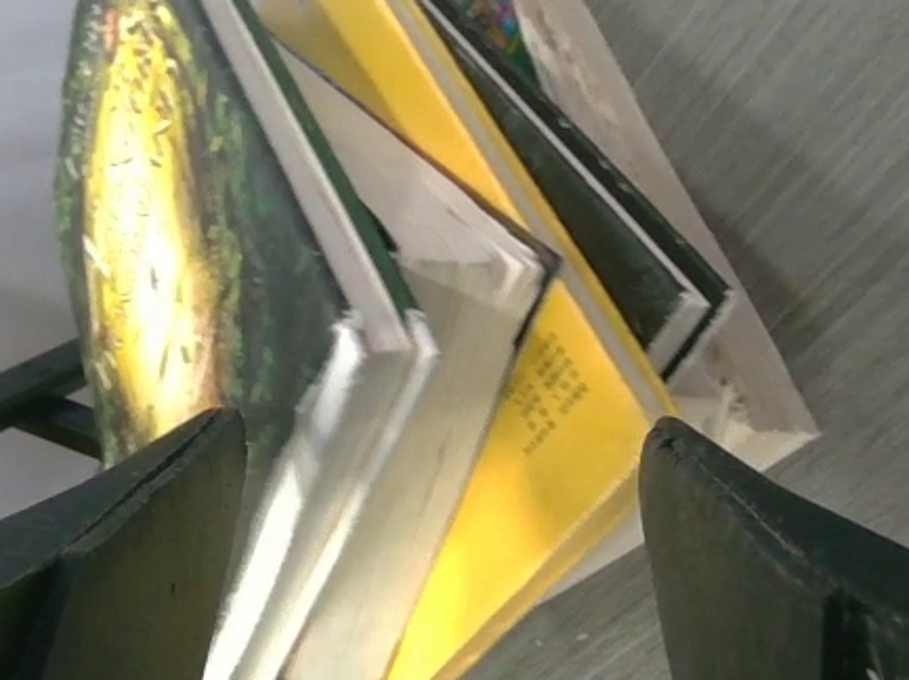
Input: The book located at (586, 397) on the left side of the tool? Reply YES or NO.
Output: NO
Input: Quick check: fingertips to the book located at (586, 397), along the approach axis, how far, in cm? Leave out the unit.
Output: 1.6
